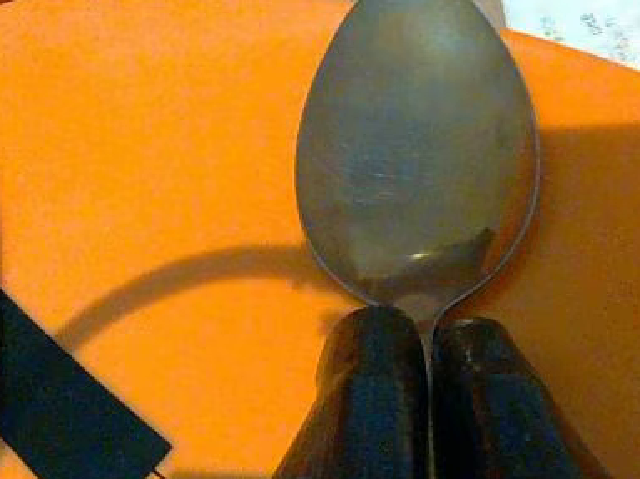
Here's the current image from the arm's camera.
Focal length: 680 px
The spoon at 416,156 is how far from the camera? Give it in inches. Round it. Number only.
4
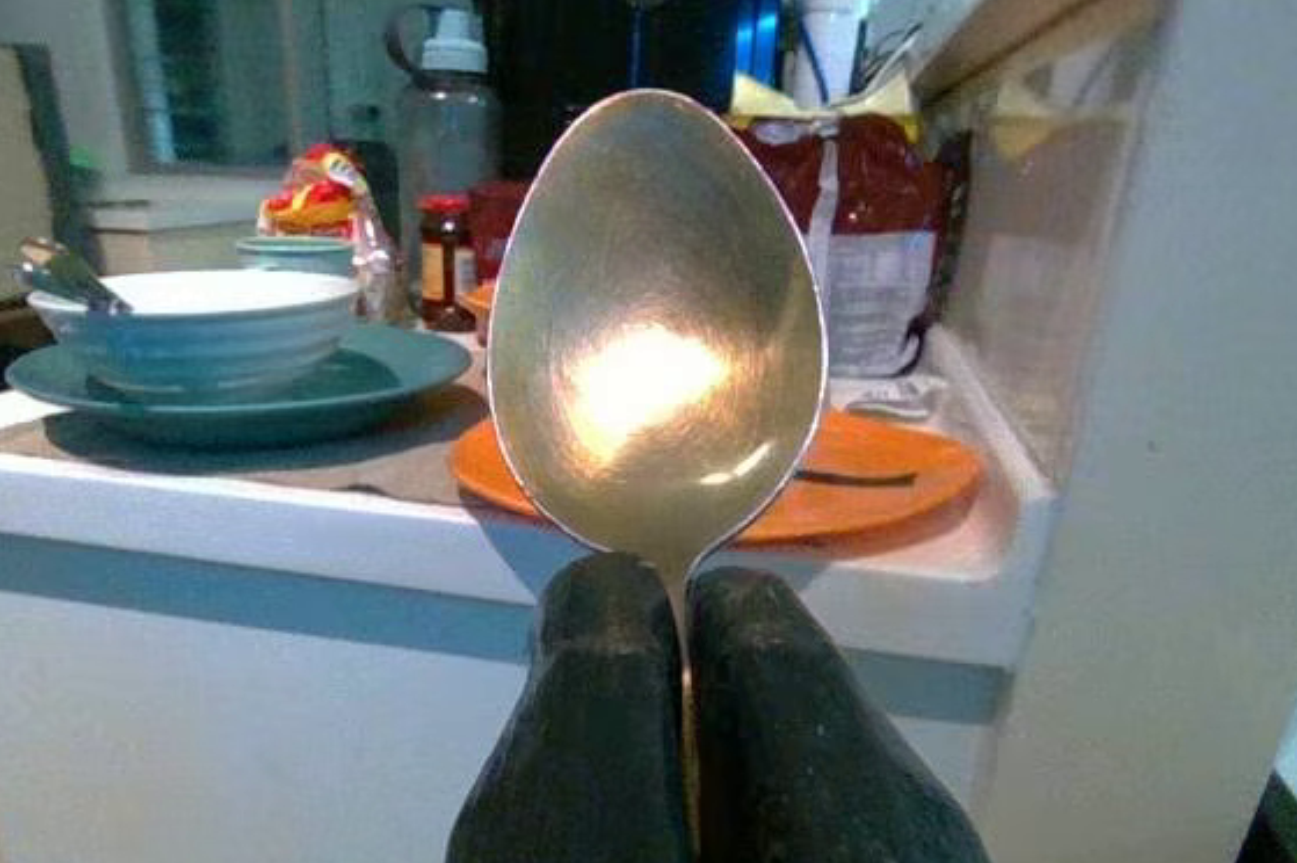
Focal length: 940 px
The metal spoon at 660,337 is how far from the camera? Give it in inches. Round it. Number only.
5
